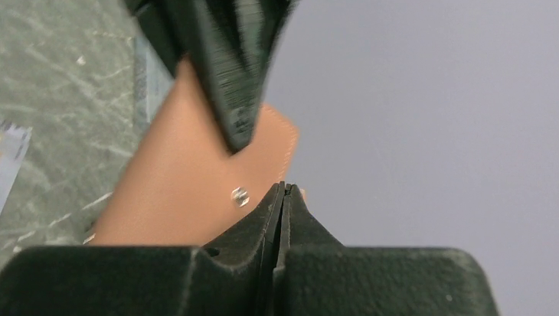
- What's the 3D distance point <127, 177> to point <164, 193>?
(A) 0.015 m
(B) 0.067 m
(C) 0.032 m
- (A) 0.015 m
- Is point <427, 160> out past 1 m from the camera?
(A) No
(B) Yes
- (A) No
- camera to point <395, 73> distance pls
(A) 0.377 m
(B) 0.597 m
(C) 0.150 m
(D) 0.238 m
- (B) 0.597 m
- Which one is closer to the lens, point <164, 193> or point <439, 204>, in this image?
(A) point <439, 204>
(B) point <164, 193>
- (B) point <164, 193>
- Any idea how far point <244, 239> is from point <427, 160>?
(A) 0.610 m
(B) 0.386 m
- (A) 0.610 m
- How far away does point <472, 11> sit from the point where this was shot?
(A) 0.169 m
(B) 0.534 m
(C) 0.948 m
(D) 0.300 m
- (B) 0.534 m
